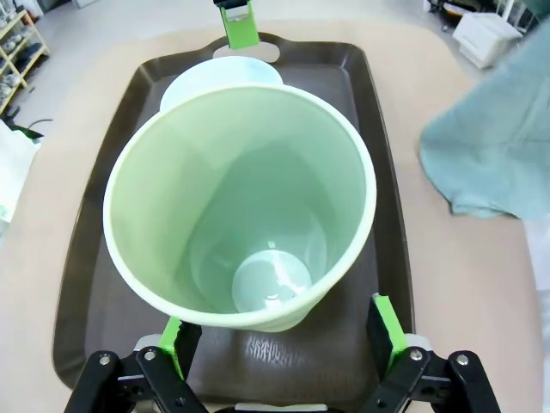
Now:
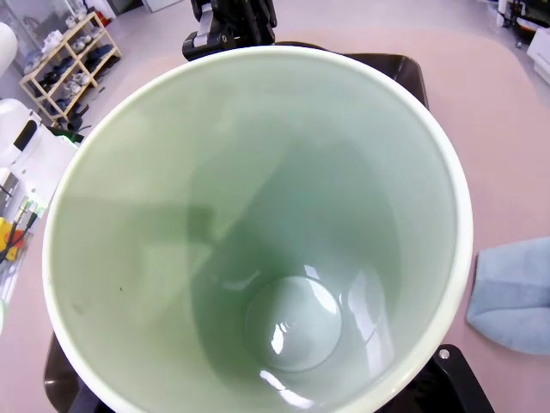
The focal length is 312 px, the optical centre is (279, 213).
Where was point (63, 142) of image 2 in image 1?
[21, 136]
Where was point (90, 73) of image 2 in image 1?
[20, 74]
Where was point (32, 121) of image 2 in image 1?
out of view
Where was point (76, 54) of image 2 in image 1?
[7, 55]
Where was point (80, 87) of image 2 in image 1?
[10, 89]
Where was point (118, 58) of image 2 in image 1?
[46, 57]
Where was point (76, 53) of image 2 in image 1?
[6, 54]
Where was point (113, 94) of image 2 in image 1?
[44, 93]
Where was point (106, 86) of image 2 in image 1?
[36, 86]
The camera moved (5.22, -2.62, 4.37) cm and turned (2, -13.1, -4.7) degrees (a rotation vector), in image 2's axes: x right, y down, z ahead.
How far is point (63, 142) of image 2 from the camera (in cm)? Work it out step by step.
Same point in image 1: (21, 136)
Lens distortion: too large to triangulate
Estimated depth ≈ 49.7 cm
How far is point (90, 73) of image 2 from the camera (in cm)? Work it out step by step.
Same point in image 1: (20, 74)
Lens distortion: too large to triangulate
Estimated depth ≈ 237.0 cm
